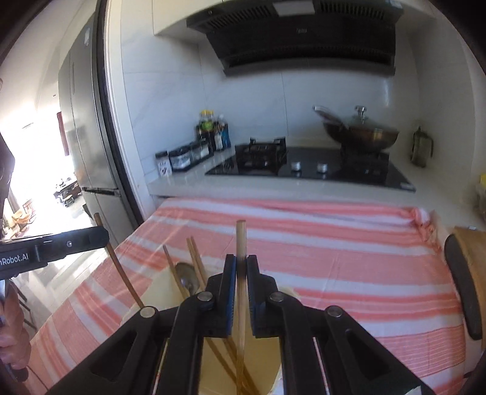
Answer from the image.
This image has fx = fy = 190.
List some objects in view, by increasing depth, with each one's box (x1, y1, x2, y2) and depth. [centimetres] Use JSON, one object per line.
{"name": "metal spoon", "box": [175, 262, 200, 296], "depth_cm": 20.5}
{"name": "black wok", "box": [313, 106, 399, 153], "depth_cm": 46.2}
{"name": "seasoning jar", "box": [155, 151, 172, 177], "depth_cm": 70.3}
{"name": "black gas stove", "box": [206, 138, 416, 192], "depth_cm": 70.8}
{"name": "seasoning jar", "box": [169, 146, 191, 170], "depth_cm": 75.3}
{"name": "seasoning jar", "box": [189, 142, 201, 163], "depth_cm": 83.2}
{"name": "seasoning jar", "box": [200, 138, 210, 158], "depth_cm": 90.6}
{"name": "seasoning jar", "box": [199, 110, 215, 133], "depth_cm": 93.5}

